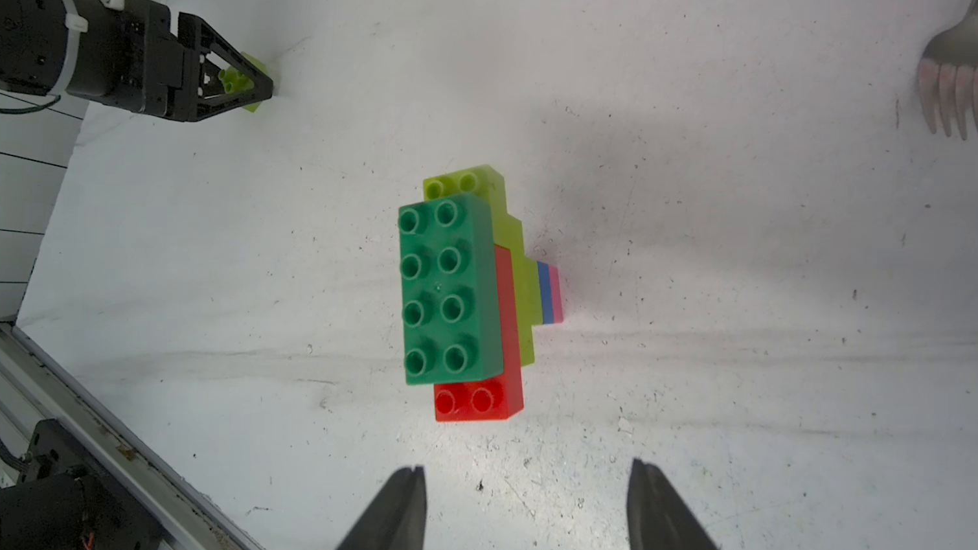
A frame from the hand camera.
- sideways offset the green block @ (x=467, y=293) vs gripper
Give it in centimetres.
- 2.1 centimetres left.
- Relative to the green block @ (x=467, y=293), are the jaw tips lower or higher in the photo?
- Lower.
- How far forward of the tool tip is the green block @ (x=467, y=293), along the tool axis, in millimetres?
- 71 millimetres.
